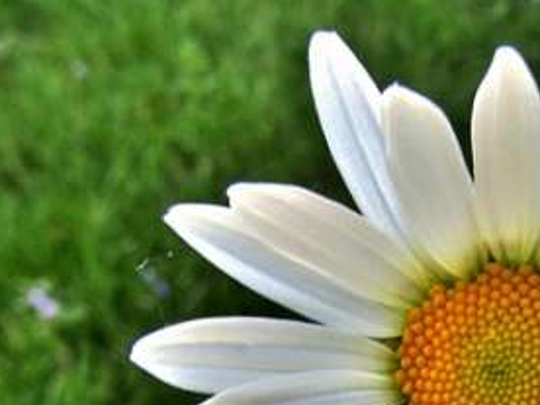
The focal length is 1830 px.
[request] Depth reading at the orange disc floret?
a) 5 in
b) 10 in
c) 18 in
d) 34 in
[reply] a
